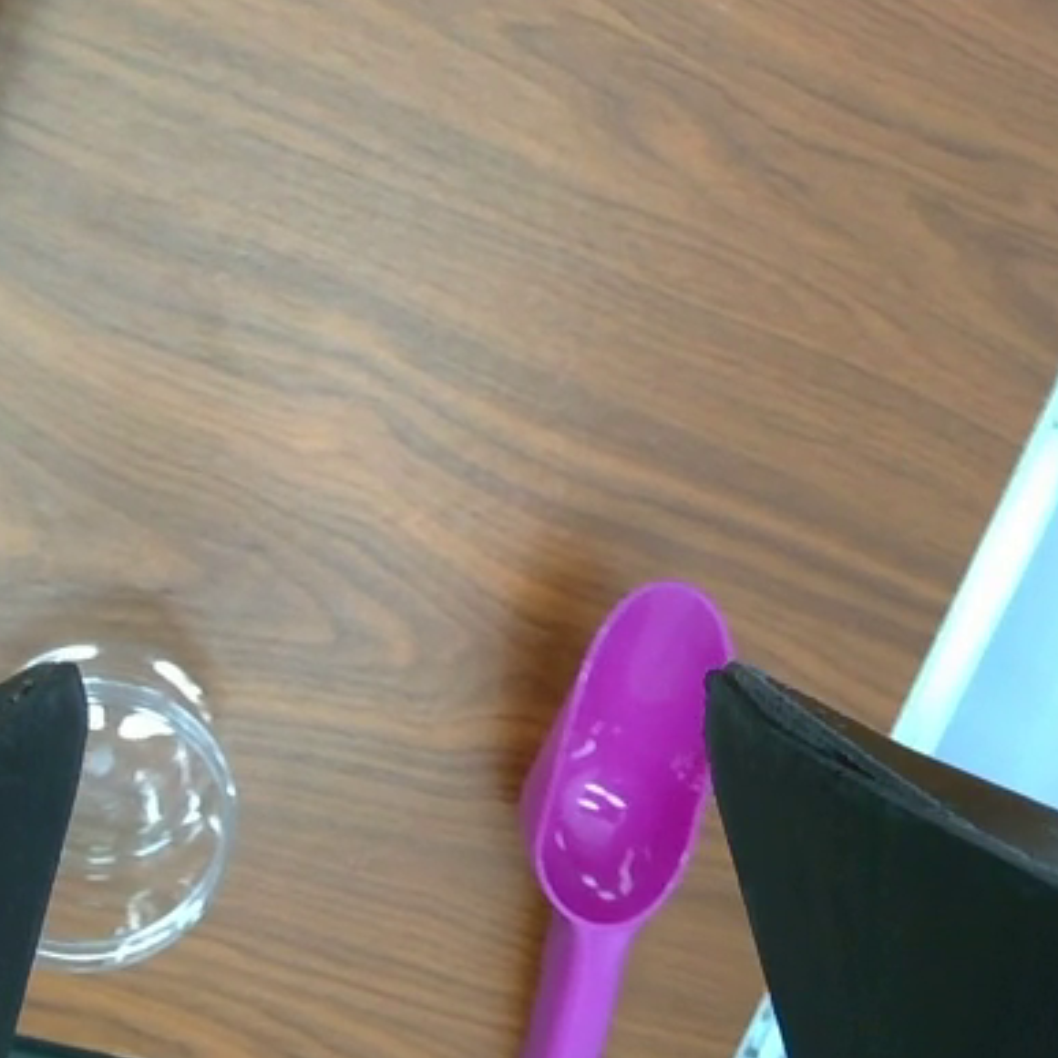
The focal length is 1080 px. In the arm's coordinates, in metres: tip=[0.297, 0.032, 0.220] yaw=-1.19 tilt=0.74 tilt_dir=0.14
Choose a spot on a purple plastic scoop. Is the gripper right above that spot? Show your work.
Purple plastic scoop: at (611, 835)
Spot straight below the gripper: (260, 500)
Offset right in the picture ≈ 0.119 m
Offset up in the picture ≈ -0.119 m
Picture right, in the arm's axes = (cos(yaw), sin(yaw)) = (cos(-1.19), sin(-1.19)) = (0.372, -0.928)
Picture up, in the arm's axes = (-sin(yaw), cos(yaw)) = (0.928, 0.372)
Move = offset right × picture right + offset up × picture up = 0.119 × (0.372, -0.928) + (-0.119) × (0.928, 0.372) = (-0.066, -0.155) m
Target = tip + move = (0.297, 0.032) + (-0.066, -0.155) = (0.231, -0.123) m
Distance to move = √((-0.066)² + (-0.155)²) = 0.168 m
Lined up (within 0.02 m)? 0.168 ≥ 0.02, so no
